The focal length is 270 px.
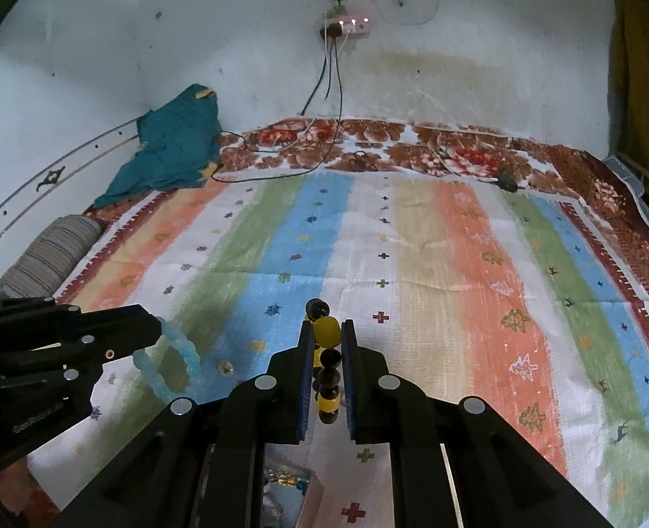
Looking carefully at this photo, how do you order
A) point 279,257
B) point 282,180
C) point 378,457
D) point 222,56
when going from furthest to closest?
point 222,56 → point 282,180 → point 279,257 → point 378,457

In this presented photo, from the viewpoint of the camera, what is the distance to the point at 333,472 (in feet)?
0.638

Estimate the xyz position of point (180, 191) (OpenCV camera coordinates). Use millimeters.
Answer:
(-428, -213, 715)

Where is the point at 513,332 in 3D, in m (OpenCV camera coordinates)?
(0.246, 0.089, 0.289)

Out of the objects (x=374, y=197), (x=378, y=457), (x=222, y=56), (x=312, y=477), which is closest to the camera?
(x=312, y=477)

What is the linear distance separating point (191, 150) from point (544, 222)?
1055 mm

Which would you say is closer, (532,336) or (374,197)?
(532,336)

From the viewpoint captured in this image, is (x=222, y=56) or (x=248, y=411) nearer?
(x=248, y=411)

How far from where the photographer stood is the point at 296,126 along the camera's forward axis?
926mm

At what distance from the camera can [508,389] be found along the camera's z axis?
0.768 feet

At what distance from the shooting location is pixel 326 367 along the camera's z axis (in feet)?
0.382

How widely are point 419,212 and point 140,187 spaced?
33.28 inches

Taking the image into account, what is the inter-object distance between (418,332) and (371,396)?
0.842ft

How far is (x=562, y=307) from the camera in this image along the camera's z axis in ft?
0.998

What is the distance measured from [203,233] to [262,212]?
13.2cm

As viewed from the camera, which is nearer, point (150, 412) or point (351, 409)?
point (351, 409)

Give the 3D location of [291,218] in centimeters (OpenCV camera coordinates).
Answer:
(-6.6, -9.1, 54.2)

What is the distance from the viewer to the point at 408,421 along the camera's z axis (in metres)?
0.061

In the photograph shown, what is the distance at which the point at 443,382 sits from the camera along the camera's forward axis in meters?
0.255

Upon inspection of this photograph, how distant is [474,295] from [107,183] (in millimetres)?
1245

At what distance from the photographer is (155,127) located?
2.950ft

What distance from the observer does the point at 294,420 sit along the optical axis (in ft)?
0.217

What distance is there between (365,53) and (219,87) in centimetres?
59.2
